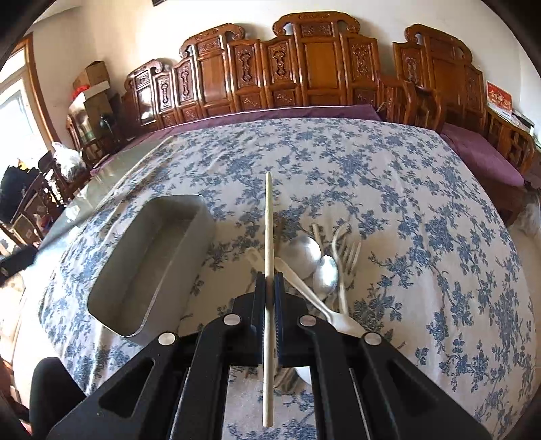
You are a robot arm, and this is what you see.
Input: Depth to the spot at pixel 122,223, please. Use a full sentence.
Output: The camera sees the spot at pixel 122,223 at a depth of 370 mm.
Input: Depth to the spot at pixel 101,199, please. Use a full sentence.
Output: The camera sees the spot at pixel 101,199 at a depth of 486 mm.
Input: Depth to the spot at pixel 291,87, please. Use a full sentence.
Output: The camera sees the spot at pixel 291,87 at a depth of 1040 mm.
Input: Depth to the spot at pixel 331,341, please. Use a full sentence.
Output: The camera sees the spot at pixel 331,341 at a depth of 67 mm.
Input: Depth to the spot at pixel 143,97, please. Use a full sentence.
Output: The camera sees the spot at pixel 143,97 at a depth of 1293 mm.
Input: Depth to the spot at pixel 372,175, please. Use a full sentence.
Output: The camera sees the spot at pixel 372,175 at a depth of 334 mm.
